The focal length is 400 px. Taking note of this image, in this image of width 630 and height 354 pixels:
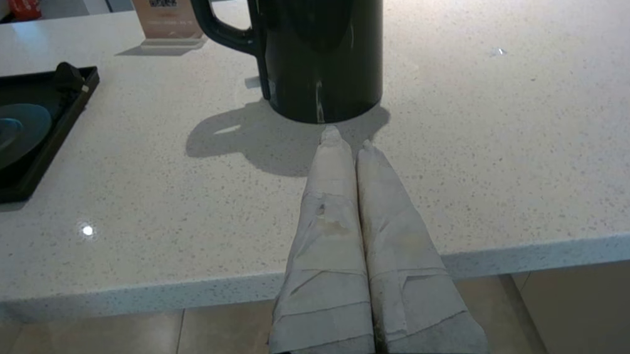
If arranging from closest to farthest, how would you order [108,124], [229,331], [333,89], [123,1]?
[333,89]
[108,124]
[229,331]
[123,1]

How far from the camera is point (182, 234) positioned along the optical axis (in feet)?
1.142

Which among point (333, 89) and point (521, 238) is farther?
point (333, 89)

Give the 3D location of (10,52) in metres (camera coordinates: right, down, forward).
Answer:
(-0.489, -0.201, 0.652)

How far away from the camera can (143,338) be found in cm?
116.4

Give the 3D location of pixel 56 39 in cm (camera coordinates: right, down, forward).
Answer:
(-43.3, -23.0, 67.8)

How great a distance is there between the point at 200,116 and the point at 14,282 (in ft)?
0.796

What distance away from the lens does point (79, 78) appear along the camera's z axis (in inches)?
19.17

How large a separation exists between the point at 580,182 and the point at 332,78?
251 mm

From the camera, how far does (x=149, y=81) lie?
548 millimetres

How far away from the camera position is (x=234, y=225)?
0.351 m

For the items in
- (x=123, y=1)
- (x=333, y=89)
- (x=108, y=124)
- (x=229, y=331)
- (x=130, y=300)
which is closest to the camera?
(x=130, y=300)

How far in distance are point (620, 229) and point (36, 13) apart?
3971 millimetres

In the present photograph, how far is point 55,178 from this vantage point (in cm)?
41.4

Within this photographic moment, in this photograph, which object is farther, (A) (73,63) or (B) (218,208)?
(A) (73,63)

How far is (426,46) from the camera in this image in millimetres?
555

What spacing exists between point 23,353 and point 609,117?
1486 mm

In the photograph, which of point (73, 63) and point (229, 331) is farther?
point (229, 331)

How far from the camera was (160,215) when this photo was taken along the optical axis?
0.365 metres

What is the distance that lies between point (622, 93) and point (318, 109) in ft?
1.123

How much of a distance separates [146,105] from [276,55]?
0.196m

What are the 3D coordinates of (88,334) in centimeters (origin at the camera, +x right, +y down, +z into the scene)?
(-67.0, 46.8, 118.2)

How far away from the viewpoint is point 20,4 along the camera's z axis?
3.095m
